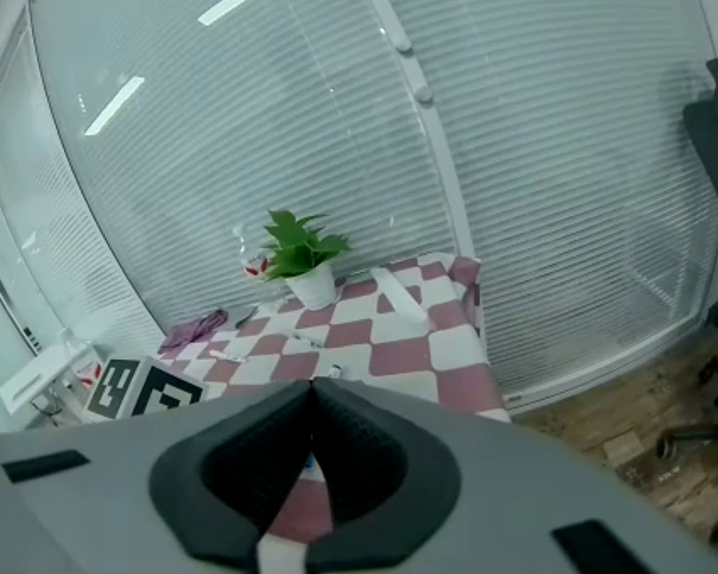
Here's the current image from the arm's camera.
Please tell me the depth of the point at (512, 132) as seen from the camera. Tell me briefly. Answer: About 18.4 in.
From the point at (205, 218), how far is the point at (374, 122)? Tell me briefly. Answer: Around 20.3 in, point to point.
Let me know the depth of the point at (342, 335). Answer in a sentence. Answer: Its depth is about 17.9 in.
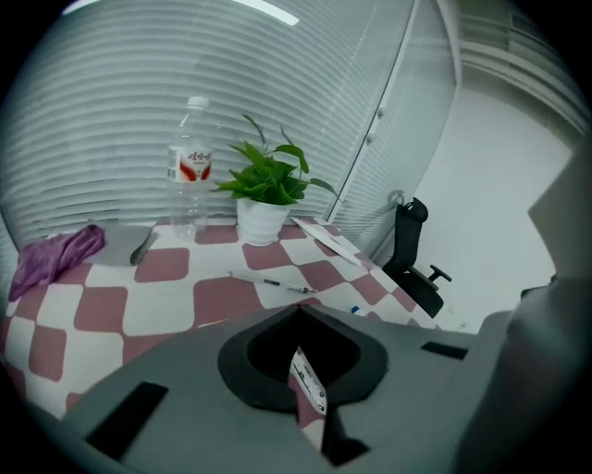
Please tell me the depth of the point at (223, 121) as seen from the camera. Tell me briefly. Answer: About 8.3 in.
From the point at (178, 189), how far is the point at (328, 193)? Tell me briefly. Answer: Around 18.3 in, point to point.
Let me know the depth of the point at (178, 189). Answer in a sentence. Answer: Its depth is about 6.4 in.
